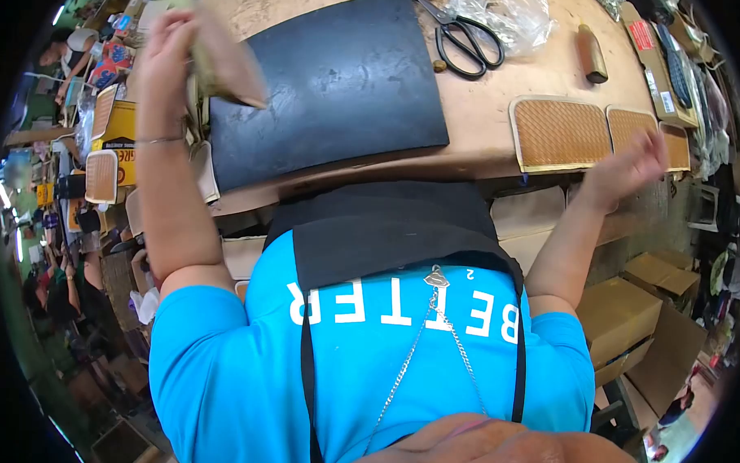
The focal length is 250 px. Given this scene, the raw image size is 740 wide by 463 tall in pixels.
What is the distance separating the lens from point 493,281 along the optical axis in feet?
0.72

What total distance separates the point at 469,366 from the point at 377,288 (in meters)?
0.11

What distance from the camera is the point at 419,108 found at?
32.4 centimetres

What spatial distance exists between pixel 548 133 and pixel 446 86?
185 mm

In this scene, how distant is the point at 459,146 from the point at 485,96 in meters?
0.10

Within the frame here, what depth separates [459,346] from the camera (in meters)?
0.19

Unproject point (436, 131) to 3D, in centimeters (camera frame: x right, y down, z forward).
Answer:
(9.3, -14.1, 32.5)

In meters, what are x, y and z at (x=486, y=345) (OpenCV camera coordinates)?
(0.103, 0.102, 0.191)

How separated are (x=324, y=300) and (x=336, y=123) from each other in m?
0.26

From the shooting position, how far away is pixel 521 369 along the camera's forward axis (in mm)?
162

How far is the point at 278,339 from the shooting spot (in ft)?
0.56

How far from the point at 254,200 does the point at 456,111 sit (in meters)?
0.39

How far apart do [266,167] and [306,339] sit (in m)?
0.31

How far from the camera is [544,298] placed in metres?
0.32

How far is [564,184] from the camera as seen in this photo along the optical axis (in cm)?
49.6

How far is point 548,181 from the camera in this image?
0.51 metres

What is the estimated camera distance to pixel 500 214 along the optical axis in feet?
1.77

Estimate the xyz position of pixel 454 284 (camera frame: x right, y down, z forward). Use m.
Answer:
(0.077, 0.049, 0.216)
